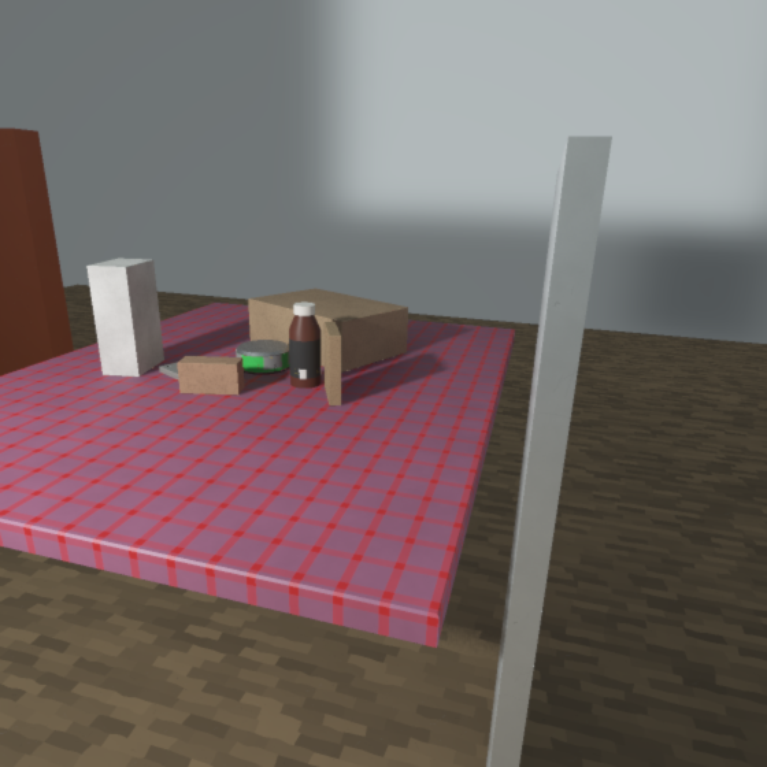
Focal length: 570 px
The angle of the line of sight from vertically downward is 70 degrees.
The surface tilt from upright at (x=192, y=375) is 0 degrees.
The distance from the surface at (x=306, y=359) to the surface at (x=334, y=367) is 3.2 in.
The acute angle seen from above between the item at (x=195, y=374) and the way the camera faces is 90 degrees.
